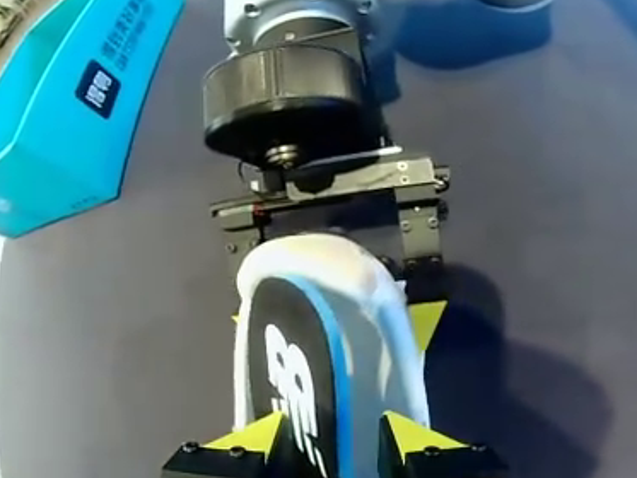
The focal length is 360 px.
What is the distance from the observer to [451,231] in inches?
9.07

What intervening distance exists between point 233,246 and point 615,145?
0.966 ft

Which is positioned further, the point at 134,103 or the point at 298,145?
the point at 134,103

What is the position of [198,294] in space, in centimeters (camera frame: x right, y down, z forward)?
(-9.6, 4.3, 27.6)

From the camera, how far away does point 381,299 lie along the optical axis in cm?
13.6

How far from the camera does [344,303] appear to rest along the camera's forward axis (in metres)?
0.13

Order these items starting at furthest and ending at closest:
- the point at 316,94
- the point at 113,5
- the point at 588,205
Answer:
1. the point at 113,5
2. the point at 588,205
3. the point at 316,94

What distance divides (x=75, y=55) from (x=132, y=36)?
0.337ft

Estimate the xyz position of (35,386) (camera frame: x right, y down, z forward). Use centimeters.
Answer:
(-35.9, 17.0, 31.9)

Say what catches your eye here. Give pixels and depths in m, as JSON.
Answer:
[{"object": "insole", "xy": [308, 393], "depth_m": 0.105}]

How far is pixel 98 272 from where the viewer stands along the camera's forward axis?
1.067 ft

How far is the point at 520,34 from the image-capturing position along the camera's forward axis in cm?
26.4

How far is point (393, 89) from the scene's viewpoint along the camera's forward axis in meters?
0.28

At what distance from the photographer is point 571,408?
0.17 meters

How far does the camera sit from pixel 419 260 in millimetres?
175

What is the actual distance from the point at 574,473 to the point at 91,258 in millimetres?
469

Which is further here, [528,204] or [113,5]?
[113,5]

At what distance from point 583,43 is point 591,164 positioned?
14.9 centimetres
